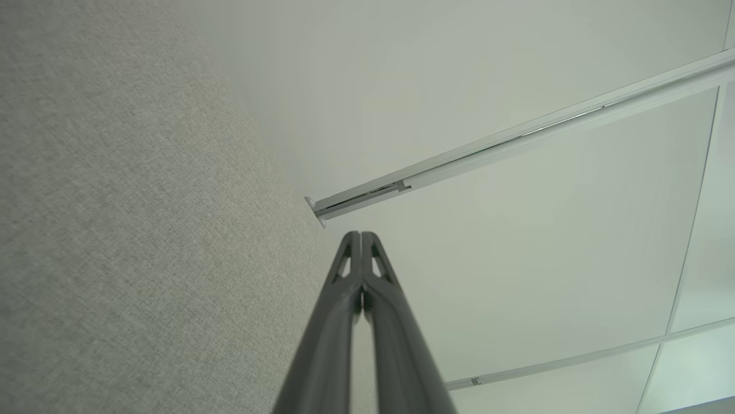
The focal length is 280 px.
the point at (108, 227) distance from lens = 15.1cm
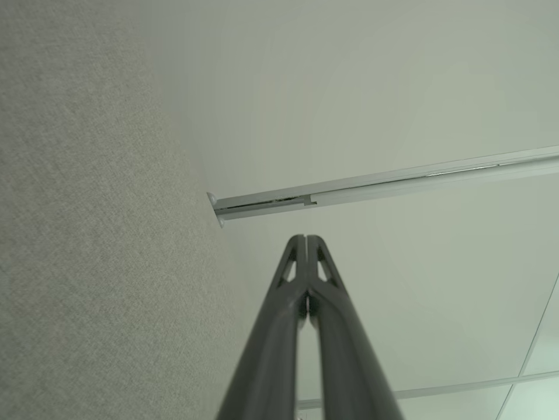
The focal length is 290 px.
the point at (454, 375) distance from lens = 111.8cm
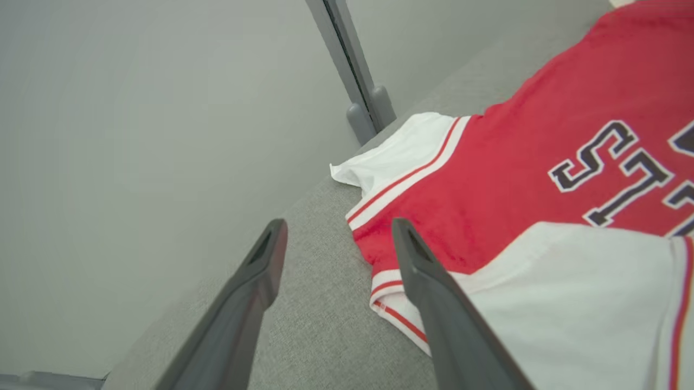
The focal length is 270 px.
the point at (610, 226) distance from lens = 15.0cm
